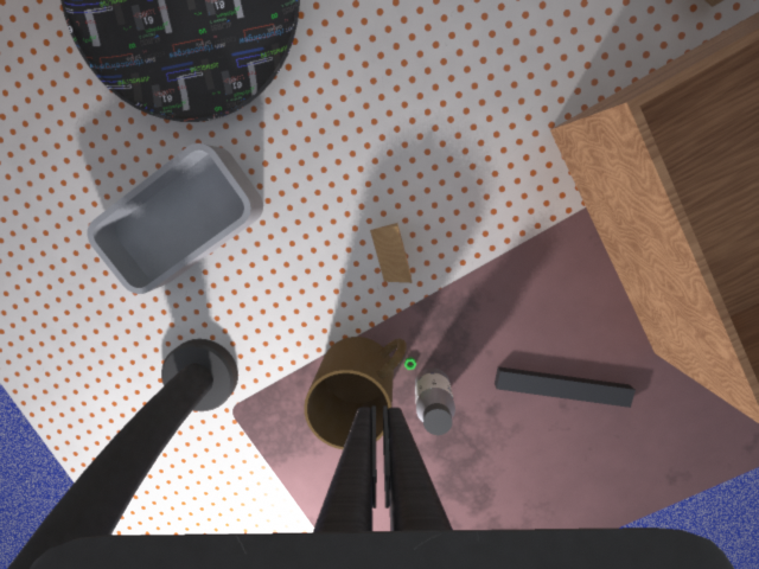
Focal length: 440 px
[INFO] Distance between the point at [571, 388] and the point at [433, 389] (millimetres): 171
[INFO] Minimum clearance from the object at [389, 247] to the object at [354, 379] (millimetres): 62
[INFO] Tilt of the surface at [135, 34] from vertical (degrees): 90
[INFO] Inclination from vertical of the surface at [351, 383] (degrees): 90
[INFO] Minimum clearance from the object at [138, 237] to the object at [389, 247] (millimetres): 125
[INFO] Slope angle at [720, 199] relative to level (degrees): 0
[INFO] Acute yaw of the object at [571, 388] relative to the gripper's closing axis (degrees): 7
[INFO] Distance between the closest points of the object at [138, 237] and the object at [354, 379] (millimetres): 172
